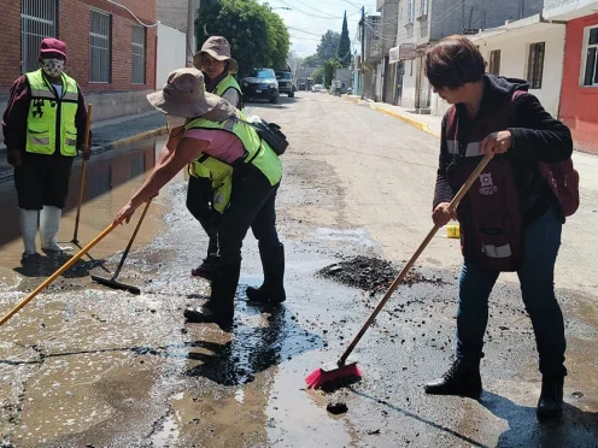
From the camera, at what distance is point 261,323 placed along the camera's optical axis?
4773 millimetres

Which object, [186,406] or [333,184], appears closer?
[186,406]

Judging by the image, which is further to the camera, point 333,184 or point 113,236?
point 333,184

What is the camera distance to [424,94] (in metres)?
35.0

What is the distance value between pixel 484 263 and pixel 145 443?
1.70 meters

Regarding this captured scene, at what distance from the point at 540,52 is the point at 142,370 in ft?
64.4

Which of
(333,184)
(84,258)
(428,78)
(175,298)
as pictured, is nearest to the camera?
(428,78)

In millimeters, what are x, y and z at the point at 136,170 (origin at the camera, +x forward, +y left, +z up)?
(11846, 2524, 836)

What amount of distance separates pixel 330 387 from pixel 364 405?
23cm

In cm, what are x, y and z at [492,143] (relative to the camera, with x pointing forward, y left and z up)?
(315, -82, 34)

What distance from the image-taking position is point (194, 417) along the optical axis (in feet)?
11.2

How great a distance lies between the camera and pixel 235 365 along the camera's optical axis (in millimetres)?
4042

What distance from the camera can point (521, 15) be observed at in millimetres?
32306

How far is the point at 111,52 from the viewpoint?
70.9 ft

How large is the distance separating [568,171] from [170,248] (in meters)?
4.08

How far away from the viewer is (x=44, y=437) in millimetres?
3174

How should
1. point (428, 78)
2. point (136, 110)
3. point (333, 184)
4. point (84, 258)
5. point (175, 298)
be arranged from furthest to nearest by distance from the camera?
1. point (136, 110)
2. point (333, 184)
3. point (84, 258)
4. point (175, 298)
5. point (428, 78)

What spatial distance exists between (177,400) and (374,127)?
68.8 feet

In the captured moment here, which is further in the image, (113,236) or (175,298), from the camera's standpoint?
(113,236)

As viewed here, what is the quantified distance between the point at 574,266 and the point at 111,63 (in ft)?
58.4

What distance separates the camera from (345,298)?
539 centimetres

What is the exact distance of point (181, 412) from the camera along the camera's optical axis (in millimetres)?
3457

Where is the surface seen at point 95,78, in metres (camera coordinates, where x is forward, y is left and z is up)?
(20.71, 5.52, 3.95)
